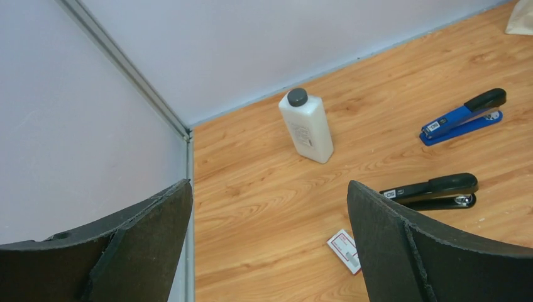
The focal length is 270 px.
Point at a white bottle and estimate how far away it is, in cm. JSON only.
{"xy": [300, 106], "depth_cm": 48.4}
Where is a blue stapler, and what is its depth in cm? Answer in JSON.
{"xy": [478, 114], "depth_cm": 50.0}
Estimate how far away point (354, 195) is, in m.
0.137
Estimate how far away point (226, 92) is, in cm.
78.3
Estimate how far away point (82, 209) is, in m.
0.416
